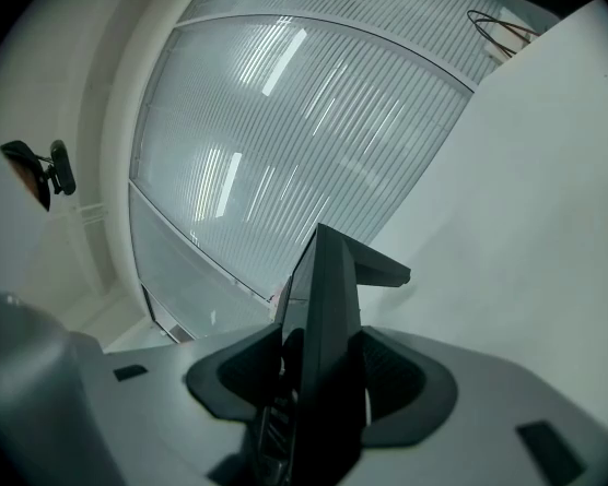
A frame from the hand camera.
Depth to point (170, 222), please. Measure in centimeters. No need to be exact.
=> roughly 79cm
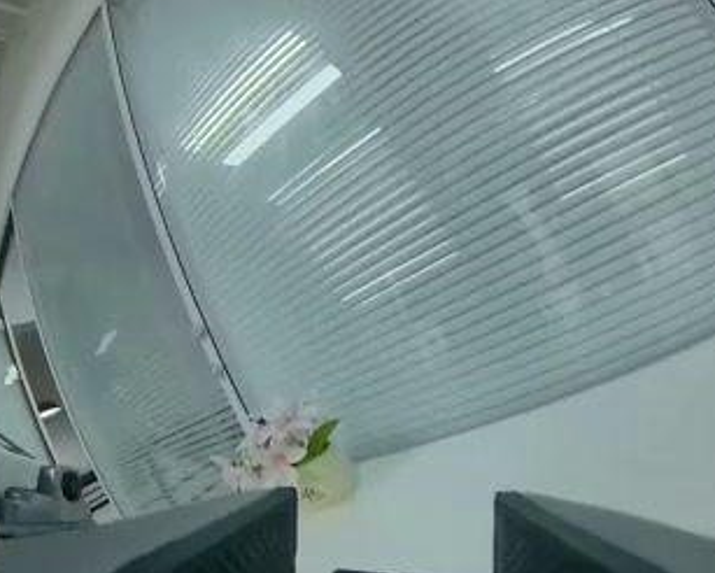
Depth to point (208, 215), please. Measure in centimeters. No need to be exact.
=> roughly 72cm
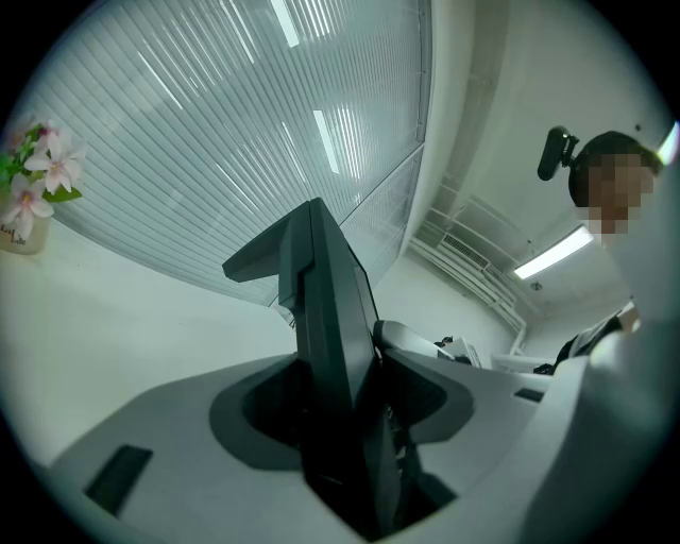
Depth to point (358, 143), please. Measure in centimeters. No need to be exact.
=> roughly 57cm
